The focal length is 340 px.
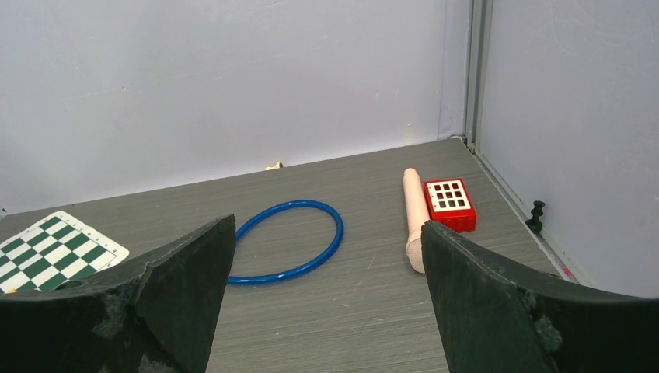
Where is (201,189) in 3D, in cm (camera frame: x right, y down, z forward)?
(-29.2, 0.3, 75.4)

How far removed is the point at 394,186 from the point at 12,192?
2.987ft

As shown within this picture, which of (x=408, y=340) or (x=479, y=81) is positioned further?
(x=479, y=81)

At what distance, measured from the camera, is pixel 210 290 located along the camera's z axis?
122mm

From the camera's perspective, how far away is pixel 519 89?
1.810 feet

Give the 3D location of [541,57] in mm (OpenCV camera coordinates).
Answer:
(305, -189, 483)

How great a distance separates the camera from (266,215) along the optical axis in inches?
24.72

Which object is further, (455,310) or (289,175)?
(289,175)

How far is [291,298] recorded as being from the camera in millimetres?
474

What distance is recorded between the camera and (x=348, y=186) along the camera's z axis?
668mm

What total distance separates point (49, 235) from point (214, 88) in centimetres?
47.4

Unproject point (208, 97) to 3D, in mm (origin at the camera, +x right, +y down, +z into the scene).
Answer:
(-256, -188, 699)

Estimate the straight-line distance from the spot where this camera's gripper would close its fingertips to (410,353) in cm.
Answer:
30.8

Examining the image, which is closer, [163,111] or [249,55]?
[249,55]

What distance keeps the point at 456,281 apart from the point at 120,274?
0.095 m

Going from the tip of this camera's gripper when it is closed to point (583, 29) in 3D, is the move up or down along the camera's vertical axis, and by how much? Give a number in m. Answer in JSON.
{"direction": "up", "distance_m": 0.206}

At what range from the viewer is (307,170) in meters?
0.742

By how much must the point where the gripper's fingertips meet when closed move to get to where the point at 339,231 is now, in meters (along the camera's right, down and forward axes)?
(0.016, 0.056, 0.405)

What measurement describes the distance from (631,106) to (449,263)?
1.246 feet

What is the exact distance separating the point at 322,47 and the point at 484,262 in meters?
0.635

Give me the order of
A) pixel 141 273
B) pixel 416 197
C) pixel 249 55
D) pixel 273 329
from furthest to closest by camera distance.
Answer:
pixel 249 55, pixel 416 197, pixel 273 329, pixel 141 273

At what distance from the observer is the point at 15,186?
80.1cm

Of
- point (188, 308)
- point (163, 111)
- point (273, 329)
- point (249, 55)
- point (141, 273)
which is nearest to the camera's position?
point (141, 273)

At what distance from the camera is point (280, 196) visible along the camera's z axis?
0.679m

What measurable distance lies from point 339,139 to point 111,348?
713 mm

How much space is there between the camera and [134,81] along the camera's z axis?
2.208 feet

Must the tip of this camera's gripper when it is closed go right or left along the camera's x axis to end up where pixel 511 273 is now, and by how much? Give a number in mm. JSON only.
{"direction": "right", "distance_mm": 49}
